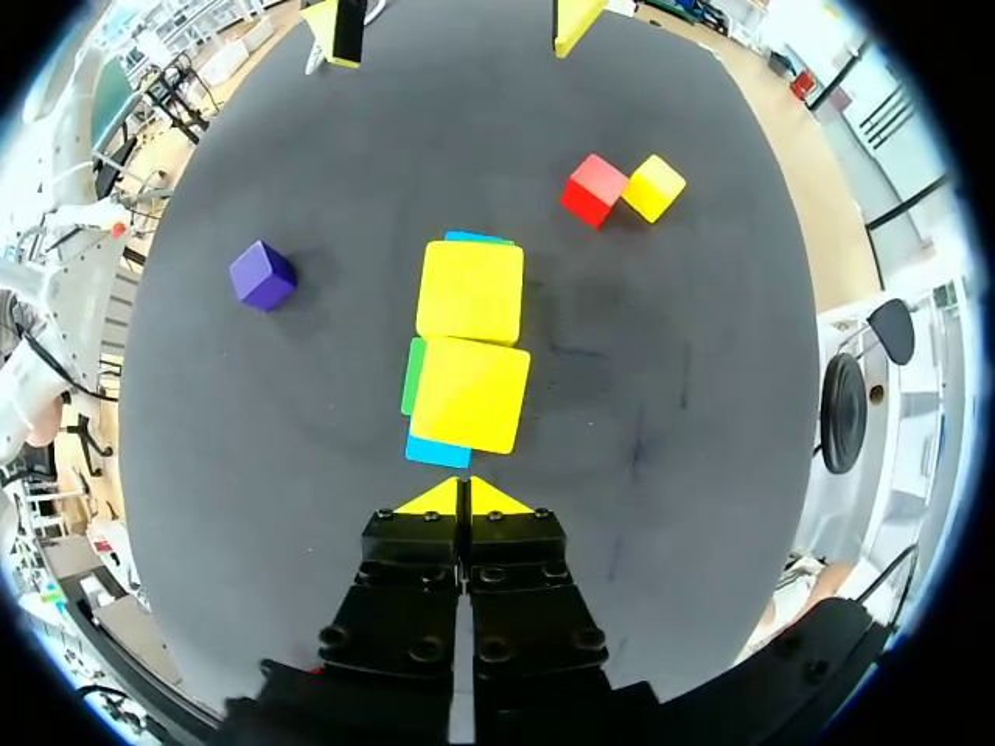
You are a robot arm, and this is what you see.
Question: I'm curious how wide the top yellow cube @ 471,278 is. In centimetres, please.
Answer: 2.9 centimetres

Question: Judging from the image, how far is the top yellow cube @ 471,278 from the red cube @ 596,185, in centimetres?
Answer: 12.9 centimetres

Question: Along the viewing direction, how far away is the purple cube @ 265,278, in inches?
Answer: 6.3 inches

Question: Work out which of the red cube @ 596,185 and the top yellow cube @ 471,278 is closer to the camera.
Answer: The top yellow cube

